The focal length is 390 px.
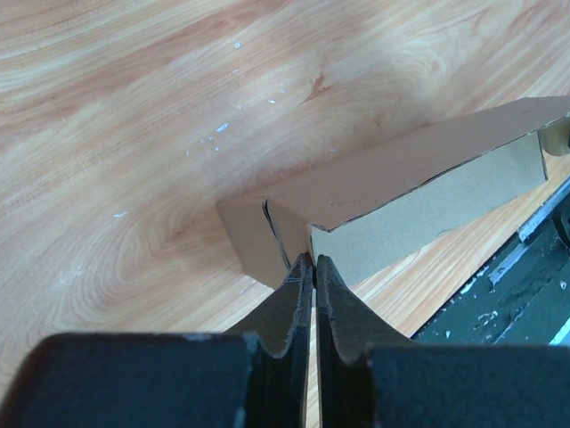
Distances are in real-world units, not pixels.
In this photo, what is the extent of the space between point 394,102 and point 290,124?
8.9cm

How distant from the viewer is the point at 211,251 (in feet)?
0.80

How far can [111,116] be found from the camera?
22.3cm

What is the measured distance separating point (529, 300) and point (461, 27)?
0.843ft

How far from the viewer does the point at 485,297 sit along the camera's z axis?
0.33 metres

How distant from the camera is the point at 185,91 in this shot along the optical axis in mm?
237

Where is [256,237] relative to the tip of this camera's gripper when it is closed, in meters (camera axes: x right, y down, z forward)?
(-0.026, -0.007, 0.054)

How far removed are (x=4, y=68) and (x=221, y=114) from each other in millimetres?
110

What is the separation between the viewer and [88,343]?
3.4 cm

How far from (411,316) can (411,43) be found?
0.22 m

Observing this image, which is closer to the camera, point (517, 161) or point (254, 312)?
point (254, 312)

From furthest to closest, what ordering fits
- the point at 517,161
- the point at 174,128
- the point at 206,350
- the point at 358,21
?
the point at 358,21 > the point at 174,128 > the point at 517,161 > the point at 206,350

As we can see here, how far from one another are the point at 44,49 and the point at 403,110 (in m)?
0.23

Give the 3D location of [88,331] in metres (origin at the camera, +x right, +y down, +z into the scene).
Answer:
(-0.112, 0.067, 0.228)

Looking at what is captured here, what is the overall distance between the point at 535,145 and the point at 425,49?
13.4cm

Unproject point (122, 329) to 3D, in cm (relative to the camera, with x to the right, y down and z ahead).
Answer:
(-9.3, 6.6, 22.7)

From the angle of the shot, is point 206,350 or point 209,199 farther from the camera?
point 209,199

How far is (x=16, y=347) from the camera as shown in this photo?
0.21 meters

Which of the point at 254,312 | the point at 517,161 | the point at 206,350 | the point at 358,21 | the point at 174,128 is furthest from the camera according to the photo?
the point at 358,21

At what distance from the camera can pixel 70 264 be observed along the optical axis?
21.8 cm

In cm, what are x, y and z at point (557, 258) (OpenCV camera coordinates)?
(27.2, 4.4, 36.0)

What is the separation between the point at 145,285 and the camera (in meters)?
0.23

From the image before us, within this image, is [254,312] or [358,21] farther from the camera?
[358,21]

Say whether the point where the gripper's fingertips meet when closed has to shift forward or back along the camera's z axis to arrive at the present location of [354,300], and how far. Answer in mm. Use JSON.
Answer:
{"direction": "back", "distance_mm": 51}

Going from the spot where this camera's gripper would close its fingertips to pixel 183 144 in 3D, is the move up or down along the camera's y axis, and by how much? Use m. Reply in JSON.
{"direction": "up", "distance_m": 0.060}

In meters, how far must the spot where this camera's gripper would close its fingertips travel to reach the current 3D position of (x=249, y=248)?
0.07

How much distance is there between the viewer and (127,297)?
22.8 centimetres
